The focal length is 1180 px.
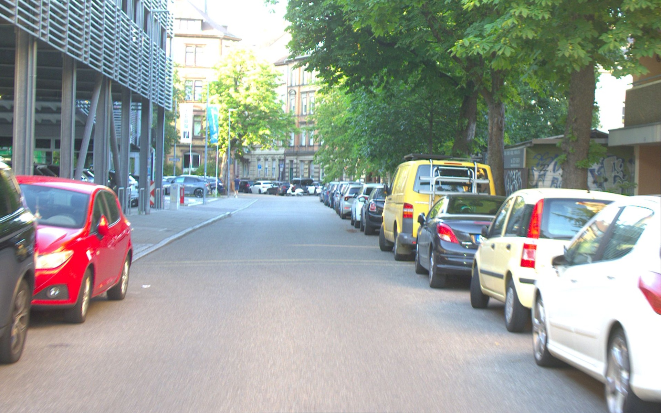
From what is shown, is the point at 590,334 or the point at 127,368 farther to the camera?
the point at 127,368

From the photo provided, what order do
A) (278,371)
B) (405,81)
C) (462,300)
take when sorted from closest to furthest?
(278,371), (462,300), (405,81)

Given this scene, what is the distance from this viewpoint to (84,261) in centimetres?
1184

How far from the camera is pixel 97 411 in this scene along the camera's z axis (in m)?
7.60

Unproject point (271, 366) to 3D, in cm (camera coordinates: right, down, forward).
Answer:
(-46, 131, 952)

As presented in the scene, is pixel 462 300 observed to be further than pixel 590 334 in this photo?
Yes

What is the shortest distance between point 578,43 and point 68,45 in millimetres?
17361

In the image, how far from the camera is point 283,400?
8.00 meters

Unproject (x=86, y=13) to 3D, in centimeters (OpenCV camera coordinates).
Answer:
(-610, -473, 2970)

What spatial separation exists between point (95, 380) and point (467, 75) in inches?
1313

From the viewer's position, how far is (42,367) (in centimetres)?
928

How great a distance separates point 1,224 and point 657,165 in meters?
26.5

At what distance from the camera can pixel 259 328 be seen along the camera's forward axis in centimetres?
1177

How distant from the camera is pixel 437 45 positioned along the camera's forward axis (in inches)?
1527

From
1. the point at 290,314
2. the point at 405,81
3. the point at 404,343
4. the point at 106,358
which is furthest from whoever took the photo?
the point at 405,81

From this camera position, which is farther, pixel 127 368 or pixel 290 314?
pixel 290 314

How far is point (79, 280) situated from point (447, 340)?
12.1 feet

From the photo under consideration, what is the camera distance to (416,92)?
4782cm

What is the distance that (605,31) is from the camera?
2085 cm

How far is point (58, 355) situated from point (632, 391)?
493cm

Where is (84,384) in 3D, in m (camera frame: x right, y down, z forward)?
(-1.75, 1.30, 8.49)

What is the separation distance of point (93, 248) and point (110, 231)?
639 millimetres

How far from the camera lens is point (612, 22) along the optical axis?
827 inches
